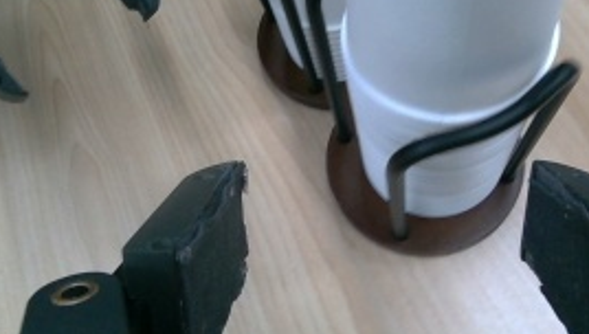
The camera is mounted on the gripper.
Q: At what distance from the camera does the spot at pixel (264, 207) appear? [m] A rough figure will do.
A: Roughly 0.28 m.
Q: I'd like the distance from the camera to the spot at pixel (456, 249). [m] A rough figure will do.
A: Roughly 0.24 m.
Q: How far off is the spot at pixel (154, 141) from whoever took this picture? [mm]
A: Roughly 314 mm.
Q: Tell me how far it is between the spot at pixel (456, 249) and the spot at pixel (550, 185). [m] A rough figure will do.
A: Roughly 0.16 m.
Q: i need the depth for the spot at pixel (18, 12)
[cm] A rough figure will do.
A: Roughly 39 cm.
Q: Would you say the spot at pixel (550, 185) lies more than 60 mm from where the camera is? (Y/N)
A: Y.
